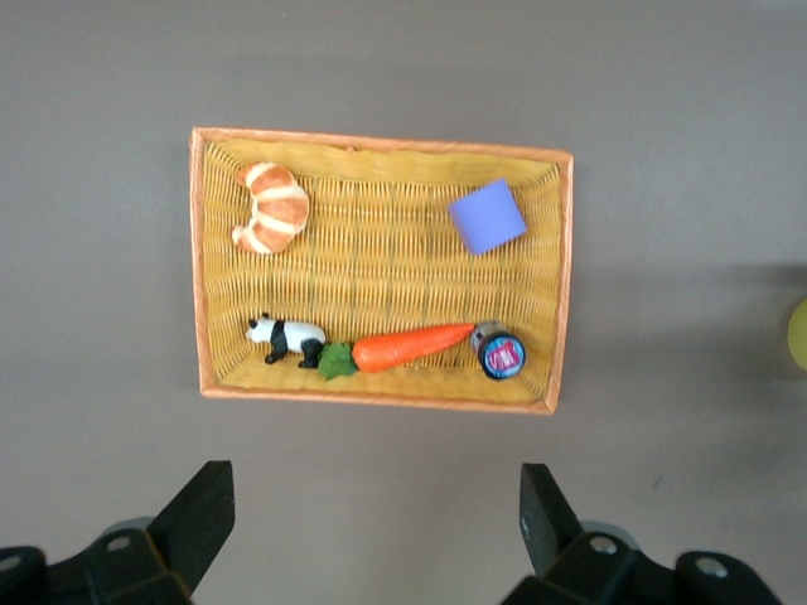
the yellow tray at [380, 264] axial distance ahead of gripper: 16.6 inches
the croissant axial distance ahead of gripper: 14.4 inches
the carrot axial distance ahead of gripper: 15.7 inches
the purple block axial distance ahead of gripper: 14.0 inches
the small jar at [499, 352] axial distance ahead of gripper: 13.5 inches
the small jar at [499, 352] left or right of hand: right
